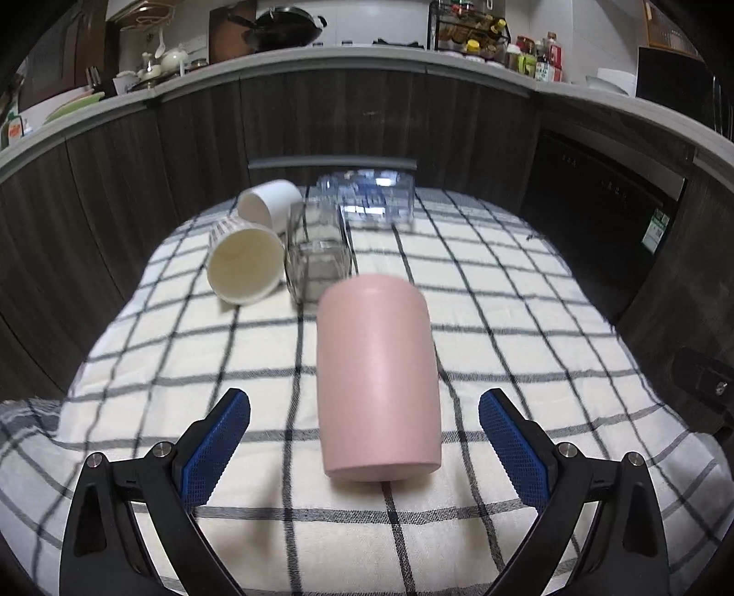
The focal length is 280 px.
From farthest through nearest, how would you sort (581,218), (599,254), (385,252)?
(581,218)
(599,254)
(385,252)

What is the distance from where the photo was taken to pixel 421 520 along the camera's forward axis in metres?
0.13

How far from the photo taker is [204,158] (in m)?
0.82

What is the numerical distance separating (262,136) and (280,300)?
0.83 m

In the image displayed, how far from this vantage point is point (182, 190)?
35.52 inches

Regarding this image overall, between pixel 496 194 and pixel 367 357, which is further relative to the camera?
pixel 496 194

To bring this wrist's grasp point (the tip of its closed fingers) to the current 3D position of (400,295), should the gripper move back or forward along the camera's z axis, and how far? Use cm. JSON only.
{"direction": "forward", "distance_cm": 2.9}

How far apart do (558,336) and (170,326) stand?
379mm

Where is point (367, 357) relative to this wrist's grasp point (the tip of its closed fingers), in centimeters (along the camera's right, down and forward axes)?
(0.2, -1.2, 0.7)

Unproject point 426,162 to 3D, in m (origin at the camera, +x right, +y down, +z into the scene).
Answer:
(0.212, -0.500, 0.842)

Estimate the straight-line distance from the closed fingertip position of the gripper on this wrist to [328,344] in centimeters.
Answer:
3.3

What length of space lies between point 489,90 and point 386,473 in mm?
1011

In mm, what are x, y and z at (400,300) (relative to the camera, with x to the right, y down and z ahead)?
(21, -6, 158)

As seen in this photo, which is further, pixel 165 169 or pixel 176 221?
pixel 176 221

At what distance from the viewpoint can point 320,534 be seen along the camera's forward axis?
0.12 metres

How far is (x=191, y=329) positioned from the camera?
0.726 ft

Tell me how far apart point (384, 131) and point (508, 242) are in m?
0.65

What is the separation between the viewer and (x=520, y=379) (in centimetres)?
19.9

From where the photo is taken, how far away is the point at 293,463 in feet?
0.49

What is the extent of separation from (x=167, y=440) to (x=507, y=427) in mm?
204

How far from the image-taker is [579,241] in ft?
1.87

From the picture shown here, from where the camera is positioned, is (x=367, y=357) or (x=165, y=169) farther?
(x=165, y=169)

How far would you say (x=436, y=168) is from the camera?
2.802 ft

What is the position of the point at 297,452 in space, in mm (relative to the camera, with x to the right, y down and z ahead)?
(-41, 88, 155)

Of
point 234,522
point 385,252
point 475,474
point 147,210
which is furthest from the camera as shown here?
point 147,210

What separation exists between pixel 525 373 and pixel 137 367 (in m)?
0.33

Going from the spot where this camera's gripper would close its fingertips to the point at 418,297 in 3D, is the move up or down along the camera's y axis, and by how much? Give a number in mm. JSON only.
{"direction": "up", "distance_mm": 43}
